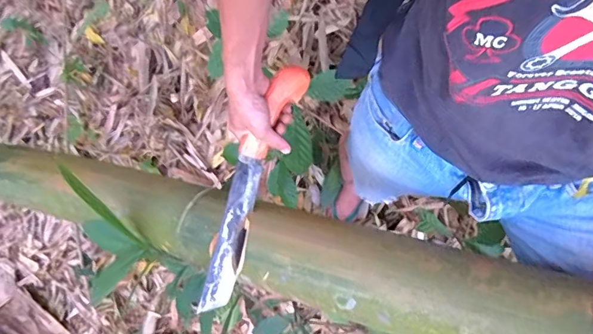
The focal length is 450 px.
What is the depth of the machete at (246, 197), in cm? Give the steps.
Edge pixels: (293, 65), (200, 313)
Physical span: about 39.7 cm
Span in pixels = sqrt((293 - 200)^2 + (313 - 65)^2) = 265 px
Depth = focal length * physical span / span in pixels = 450 * 39.7 / 265 = 67.4 cm
